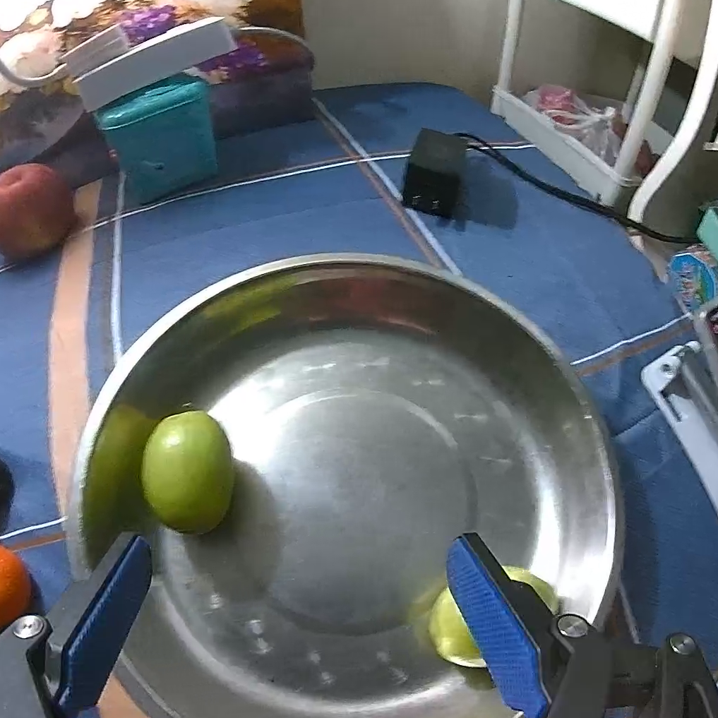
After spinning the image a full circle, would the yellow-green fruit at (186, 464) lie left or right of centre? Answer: left
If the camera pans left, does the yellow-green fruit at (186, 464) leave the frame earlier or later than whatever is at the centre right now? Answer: later
